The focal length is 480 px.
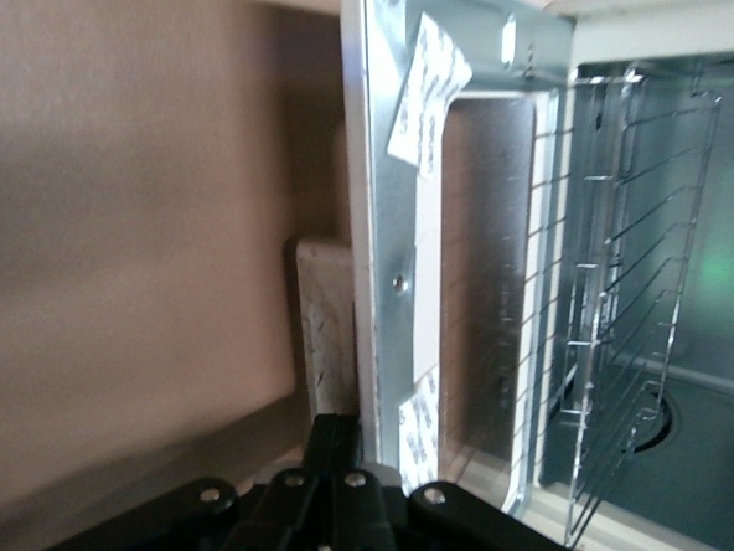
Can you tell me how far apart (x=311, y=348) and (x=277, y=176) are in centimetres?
5.7

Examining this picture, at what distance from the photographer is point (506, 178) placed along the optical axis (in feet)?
0.764

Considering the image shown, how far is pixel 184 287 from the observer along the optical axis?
13.3 centimetres

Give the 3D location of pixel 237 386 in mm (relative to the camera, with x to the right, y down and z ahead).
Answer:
(-42, 36, 155)

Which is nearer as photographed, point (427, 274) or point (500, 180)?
point (427, 274)

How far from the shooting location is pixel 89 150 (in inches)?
4.27

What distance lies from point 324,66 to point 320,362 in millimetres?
99

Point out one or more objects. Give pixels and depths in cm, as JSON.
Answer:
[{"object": "pale bar handle", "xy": [324, 331], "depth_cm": 15.3}]

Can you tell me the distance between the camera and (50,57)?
0.099 m

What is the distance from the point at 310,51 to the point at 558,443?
0.289 m

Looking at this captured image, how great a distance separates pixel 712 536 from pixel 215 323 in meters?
0.323

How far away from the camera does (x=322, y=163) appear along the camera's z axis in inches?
6.58

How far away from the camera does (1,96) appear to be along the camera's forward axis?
9.4cm

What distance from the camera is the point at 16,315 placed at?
0.337ft

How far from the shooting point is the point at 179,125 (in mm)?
124

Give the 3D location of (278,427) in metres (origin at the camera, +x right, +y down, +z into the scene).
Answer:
(-0.032, 0.055, 0.173)

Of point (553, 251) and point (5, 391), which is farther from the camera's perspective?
point (553, 251)

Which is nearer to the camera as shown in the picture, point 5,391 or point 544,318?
point 5,391
